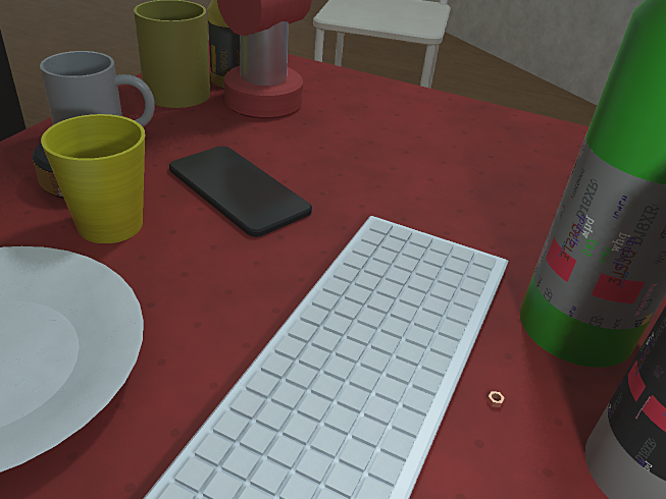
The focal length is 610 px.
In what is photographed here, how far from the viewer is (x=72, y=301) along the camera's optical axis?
1.482 ft

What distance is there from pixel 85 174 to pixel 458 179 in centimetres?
38.0

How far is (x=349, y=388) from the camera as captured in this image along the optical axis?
397mm

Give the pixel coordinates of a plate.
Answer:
(10, 355)

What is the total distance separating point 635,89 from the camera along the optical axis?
1.155ft

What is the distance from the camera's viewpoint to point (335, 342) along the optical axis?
16.89 inches

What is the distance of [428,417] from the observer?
38.8 cm

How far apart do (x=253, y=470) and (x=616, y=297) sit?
264 millimetres

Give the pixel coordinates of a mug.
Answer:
[90, 88]

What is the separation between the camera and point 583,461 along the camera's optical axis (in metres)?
0.388

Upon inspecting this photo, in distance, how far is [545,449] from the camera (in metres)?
0.392

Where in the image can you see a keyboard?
(322, 422)

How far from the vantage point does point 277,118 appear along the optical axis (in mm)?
745

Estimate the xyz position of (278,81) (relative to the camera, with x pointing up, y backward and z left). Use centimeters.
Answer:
(20.2, -74.0, 6.6)

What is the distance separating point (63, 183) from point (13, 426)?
203 mm

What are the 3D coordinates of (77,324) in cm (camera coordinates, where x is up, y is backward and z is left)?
(-5.5, -43.8, 18.8)
